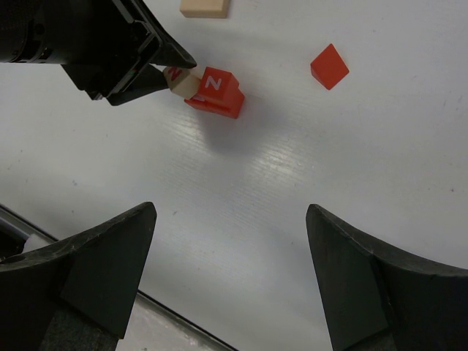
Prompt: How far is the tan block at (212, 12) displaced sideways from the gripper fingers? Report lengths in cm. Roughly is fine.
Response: left: 3 cm

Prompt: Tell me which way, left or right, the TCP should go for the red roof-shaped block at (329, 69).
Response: right

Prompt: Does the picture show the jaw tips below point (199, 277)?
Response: no

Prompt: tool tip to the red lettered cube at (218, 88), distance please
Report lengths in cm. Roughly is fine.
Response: around 17 cm

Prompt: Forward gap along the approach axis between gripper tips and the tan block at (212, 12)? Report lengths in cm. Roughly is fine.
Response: around 29 cm

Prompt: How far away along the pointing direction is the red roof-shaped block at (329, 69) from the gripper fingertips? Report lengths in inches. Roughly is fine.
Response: around 8 in

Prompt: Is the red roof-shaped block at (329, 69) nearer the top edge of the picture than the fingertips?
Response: yes

